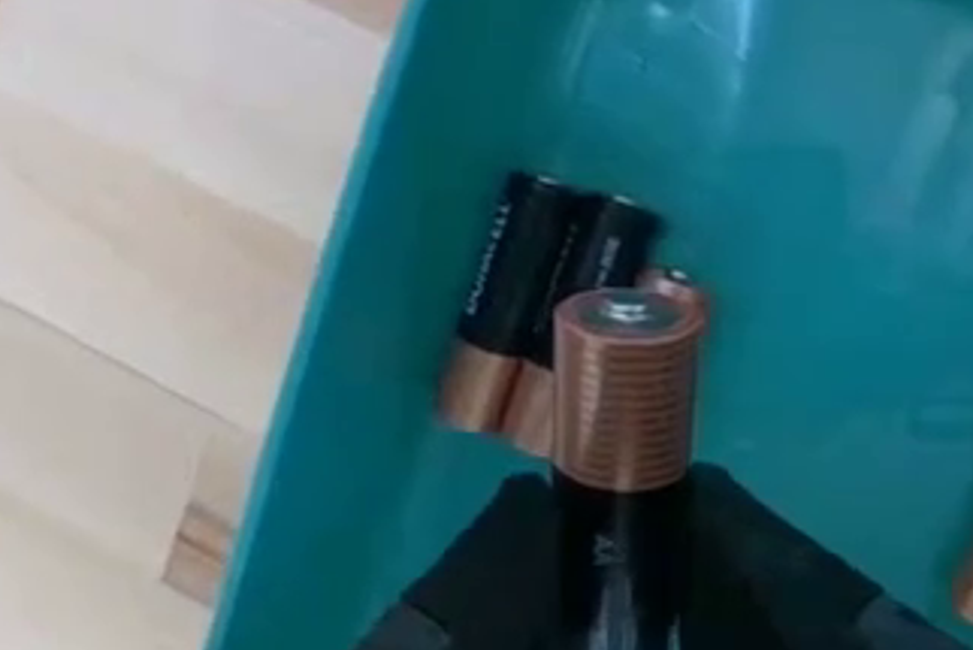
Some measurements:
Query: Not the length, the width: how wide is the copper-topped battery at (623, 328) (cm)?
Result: 1.3 centimeters
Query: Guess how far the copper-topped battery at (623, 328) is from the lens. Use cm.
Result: 9.3 centimeters
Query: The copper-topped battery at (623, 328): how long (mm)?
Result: 20 millimeters
